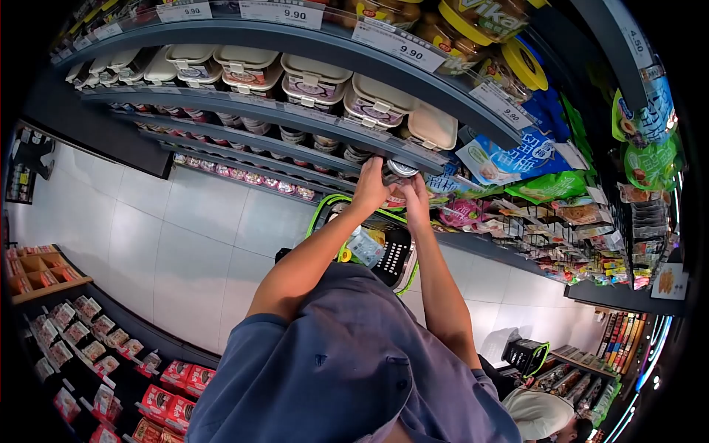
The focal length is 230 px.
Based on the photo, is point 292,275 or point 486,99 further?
point 292,275

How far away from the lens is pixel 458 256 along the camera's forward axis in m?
1.617

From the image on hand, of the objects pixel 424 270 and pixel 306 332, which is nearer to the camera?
pixel 306 332

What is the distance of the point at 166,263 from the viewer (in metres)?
1.123

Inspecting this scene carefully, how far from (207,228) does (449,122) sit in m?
1.393

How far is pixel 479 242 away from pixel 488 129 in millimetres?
1518

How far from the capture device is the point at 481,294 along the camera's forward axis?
1681 millimetres

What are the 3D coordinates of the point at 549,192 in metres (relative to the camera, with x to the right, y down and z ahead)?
(0.503, -0.074, 0.411)

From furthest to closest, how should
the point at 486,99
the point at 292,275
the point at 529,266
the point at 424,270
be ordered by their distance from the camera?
the point at 529,266 → the point at 424,270 → the point at 292,275 → the point at 486,99

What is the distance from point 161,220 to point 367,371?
5.183 ft

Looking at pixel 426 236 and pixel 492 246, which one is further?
pixel 492 246

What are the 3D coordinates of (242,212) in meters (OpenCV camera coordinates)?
(-0.683, -0.056, 1.310)

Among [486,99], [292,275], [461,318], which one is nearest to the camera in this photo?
[486,99]

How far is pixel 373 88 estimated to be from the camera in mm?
296

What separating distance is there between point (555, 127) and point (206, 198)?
1.651m

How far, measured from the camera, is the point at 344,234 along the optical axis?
431 millimetres

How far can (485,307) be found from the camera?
5.582 ft

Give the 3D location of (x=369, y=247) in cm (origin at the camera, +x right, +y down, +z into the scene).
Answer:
(11.0, 15.5, 138.4)

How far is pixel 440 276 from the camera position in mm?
426

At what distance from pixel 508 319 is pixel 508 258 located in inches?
30.36

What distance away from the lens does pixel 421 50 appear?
0.182 metres

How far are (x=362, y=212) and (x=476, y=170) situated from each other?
0.927ft

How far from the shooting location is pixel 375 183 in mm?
483
